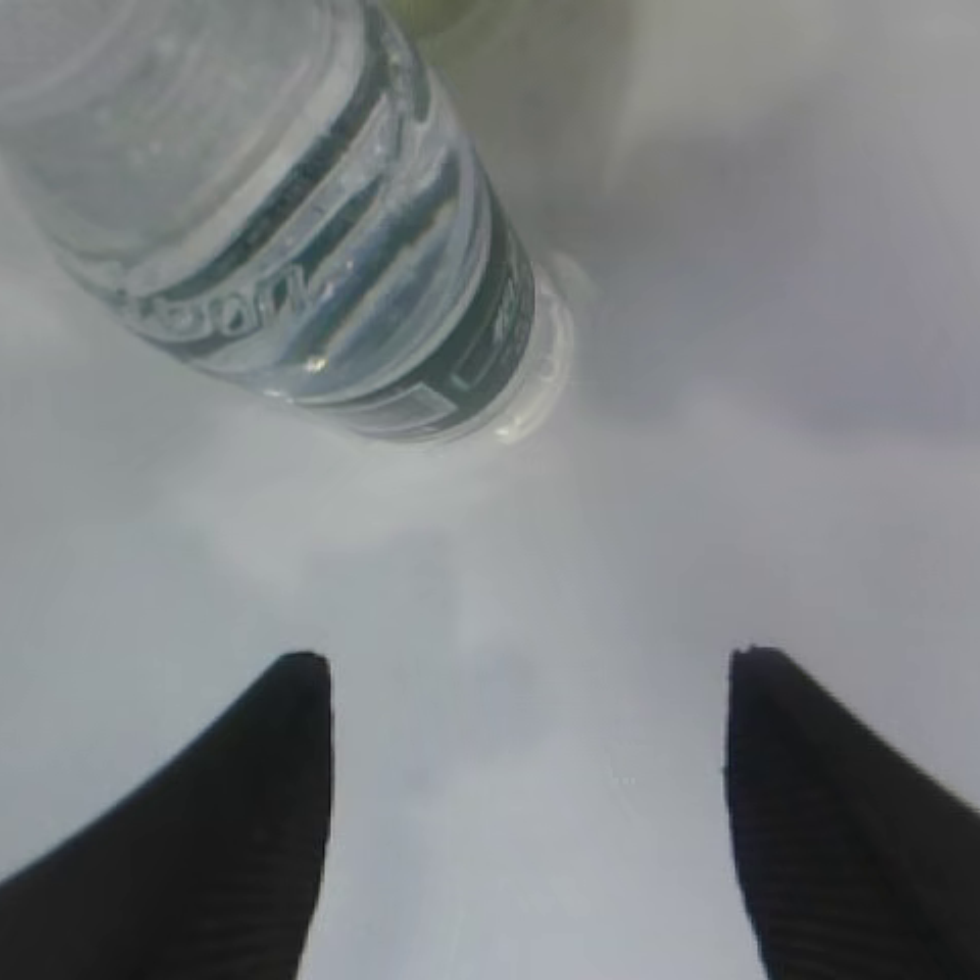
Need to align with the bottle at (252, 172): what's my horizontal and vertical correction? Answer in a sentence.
Aligning the claw with the bottle at (252, 172) in the gripper frame takes 33 millimetres left and 61 millimetres up.
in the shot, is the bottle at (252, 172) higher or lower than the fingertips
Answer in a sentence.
The bottle at (252, 172) is higher in the shot.
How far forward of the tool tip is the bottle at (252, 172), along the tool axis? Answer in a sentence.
Depth-wise, along the approach, the bottle at (252, 172) lies in front of the fingers by 22 millimetres.
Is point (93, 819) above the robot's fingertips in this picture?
No.
